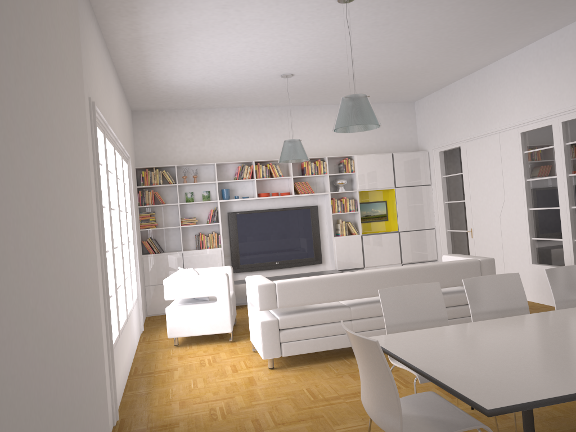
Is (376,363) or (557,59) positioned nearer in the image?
(376,363)

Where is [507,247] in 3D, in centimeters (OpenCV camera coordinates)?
(327, 62, 744)

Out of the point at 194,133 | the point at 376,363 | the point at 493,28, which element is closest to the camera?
the point at 376,363

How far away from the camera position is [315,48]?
241 inches

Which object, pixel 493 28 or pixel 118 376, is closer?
pixel 118 376

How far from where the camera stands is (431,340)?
112 inches

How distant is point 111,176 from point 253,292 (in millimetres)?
1976

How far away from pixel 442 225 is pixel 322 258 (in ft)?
7.51

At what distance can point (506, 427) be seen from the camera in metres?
3.26

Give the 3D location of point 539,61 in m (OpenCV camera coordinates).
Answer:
(3.28, -1.89, 6.52)

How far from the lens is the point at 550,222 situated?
21.6 feet

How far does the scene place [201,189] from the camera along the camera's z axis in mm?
8785

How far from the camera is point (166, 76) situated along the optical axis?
6.77 m

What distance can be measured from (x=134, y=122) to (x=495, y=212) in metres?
6.14

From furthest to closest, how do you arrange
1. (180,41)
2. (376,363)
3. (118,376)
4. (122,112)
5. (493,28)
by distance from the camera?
(122,112), (493,28), (180,41), (118,376), (376,363)

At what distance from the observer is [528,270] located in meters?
7.02

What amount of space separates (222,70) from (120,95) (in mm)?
1401

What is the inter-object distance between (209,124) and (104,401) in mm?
7006

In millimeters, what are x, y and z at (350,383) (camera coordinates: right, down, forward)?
(538, 1540, 4319)

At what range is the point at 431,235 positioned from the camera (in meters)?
9.41

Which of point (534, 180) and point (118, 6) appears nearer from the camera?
point (118, 6)

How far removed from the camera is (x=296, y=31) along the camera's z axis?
5.48 meters

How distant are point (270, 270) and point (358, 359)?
657cm
